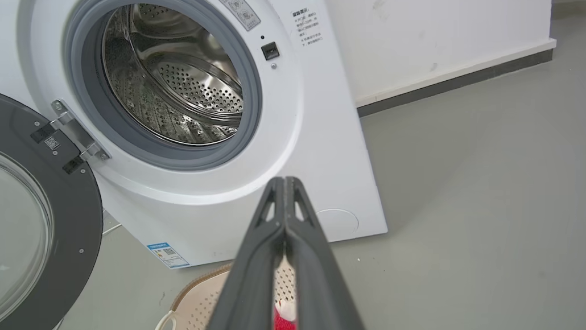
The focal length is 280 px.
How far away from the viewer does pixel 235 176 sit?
577mm

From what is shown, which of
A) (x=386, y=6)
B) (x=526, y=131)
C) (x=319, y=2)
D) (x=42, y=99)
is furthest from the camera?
(x=386, y=6)

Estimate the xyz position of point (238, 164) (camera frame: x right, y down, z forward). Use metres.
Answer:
(-0.110, 0.000, 0.559)

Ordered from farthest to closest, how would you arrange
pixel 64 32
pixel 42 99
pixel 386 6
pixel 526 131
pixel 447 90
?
pixel 447 90
pixel 386 6
pixel 526 131
pixel 42 99
pixel 64 32

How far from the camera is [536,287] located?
487mm

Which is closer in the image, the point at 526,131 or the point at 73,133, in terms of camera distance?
the point at 73,133

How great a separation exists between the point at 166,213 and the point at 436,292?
1.921 ft

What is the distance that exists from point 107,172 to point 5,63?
25.2 centimetres

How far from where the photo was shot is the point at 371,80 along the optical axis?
103.4 centimetres

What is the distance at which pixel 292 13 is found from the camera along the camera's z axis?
37.7cm

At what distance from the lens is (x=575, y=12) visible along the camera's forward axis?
1098 millimetres

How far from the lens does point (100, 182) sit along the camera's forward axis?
59.4cm

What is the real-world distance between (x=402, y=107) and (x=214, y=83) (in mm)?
672

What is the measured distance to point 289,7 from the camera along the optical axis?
373mm

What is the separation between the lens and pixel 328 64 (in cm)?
41.5

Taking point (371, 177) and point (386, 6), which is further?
point (386, 6)

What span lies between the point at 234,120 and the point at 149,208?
0.39 m

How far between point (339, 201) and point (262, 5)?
37.6 cm

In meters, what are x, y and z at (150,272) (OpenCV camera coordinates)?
(-0.453, 0.340, 0.865)

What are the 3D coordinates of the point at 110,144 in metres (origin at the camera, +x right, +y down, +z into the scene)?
(-0.369, -0.041, 0.552)

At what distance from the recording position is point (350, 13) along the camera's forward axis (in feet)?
2.98

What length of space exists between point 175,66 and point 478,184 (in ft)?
2.85

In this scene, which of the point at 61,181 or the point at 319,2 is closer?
the point at 319,2
